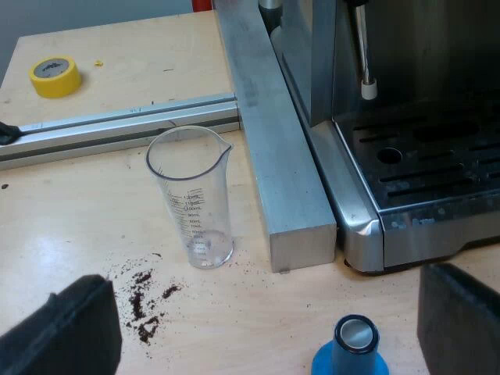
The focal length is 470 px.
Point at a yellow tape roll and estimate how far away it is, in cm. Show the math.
Pixel: (55, 76)
Endpoints: (34, 86), (76, 68)
Span in the image = sqrt((76 - 34)**2 + (86 - 68)**2) = 46 px
Real span ~ 5.4 cm
Depth = focal length * real span / span in the image = 470 * 5.4 / 46 = 55.2 cm
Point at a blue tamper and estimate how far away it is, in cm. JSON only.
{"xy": [351, 353], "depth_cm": 26.2}
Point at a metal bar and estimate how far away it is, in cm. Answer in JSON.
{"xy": [295, 206], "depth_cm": 36.4}
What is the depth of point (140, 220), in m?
0.432
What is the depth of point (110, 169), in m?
0.481
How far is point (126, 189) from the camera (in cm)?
46.0
